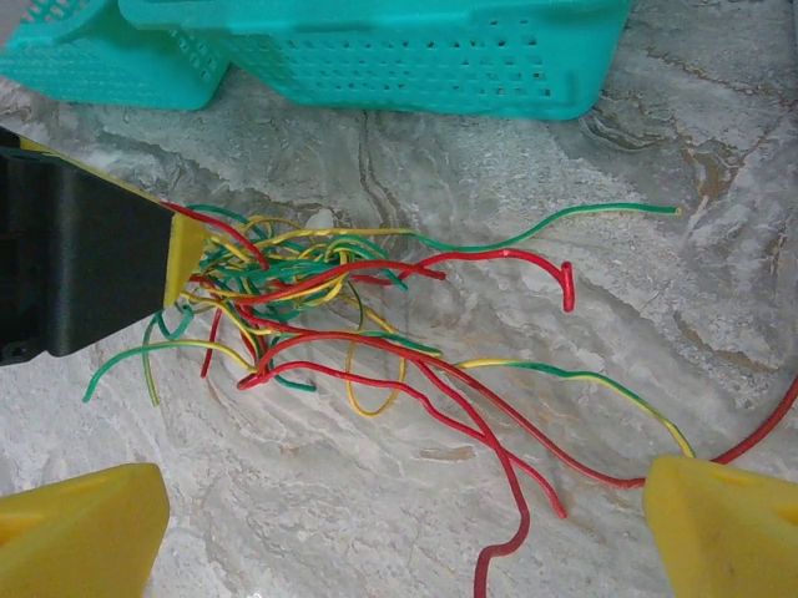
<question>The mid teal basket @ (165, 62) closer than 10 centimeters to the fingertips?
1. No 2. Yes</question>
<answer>1. No</answer>
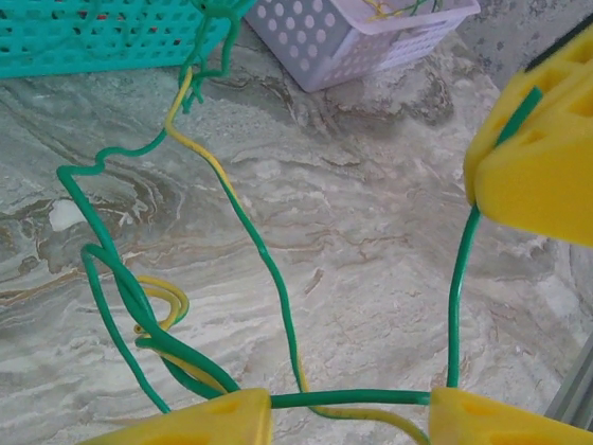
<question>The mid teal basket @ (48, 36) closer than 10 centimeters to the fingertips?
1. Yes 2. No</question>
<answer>2. No</answer>
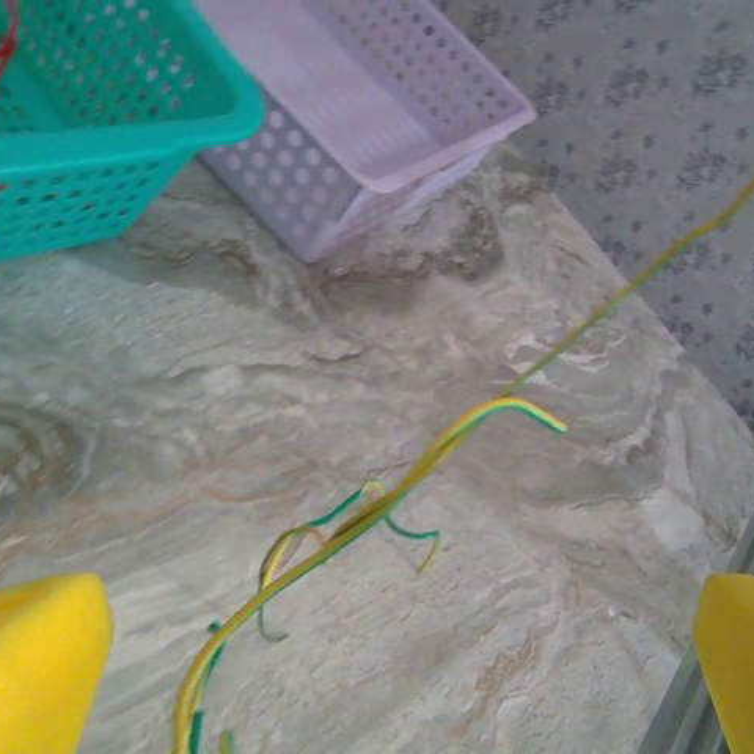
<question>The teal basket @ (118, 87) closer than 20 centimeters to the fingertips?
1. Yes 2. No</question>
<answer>2. No</answer>
